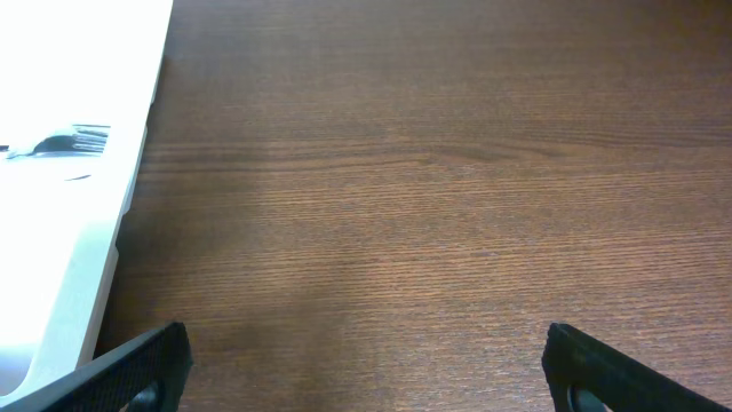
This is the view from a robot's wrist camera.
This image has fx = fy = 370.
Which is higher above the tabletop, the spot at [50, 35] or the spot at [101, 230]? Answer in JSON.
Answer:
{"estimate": "spot at [101, 230]"}
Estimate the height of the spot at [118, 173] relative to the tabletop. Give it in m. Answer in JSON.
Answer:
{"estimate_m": 0.048}
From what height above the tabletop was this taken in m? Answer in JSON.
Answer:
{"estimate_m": 0.198}
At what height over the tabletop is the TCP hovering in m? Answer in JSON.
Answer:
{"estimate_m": 0.100}
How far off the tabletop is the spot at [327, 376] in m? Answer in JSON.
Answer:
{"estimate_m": 0.000}
